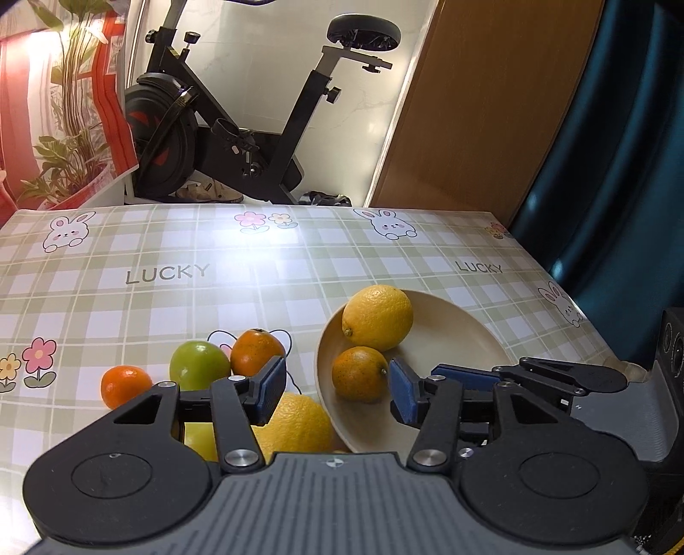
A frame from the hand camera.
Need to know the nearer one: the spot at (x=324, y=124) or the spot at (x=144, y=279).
spot at (x=144, y=279)
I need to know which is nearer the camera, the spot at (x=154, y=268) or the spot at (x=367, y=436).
spot at (x=367, y=436)
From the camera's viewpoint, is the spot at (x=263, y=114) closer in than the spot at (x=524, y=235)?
no
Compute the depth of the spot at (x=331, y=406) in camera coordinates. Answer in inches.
8.6
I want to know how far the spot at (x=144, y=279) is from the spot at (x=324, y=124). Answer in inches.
41.1
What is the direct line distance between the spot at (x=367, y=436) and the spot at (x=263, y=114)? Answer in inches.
49.2
